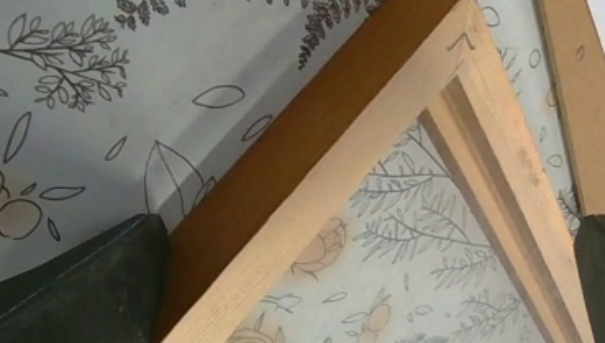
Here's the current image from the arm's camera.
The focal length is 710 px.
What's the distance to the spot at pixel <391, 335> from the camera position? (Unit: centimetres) Somewhere near 22.9 centimetres.
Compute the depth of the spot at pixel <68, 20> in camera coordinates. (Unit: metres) 0.128 metres, roughly.
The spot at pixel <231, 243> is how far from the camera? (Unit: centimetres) 15.0 centimetres, roughly.
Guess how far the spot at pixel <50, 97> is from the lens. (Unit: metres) It's 0.131 metres away.
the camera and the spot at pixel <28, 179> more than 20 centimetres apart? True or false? false
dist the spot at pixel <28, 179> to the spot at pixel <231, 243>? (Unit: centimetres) Straight line: 4.1 centimetres.
